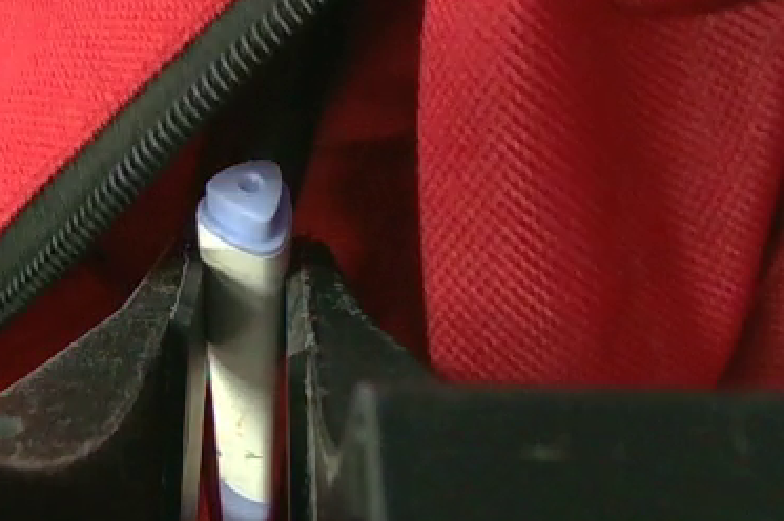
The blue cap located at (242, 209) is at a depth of 12.4 cm.
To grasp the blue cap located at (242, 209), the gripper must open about 1.2 cm.
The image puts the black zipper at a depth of 10.4 cm.
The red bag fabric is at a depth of 8.9 cm.
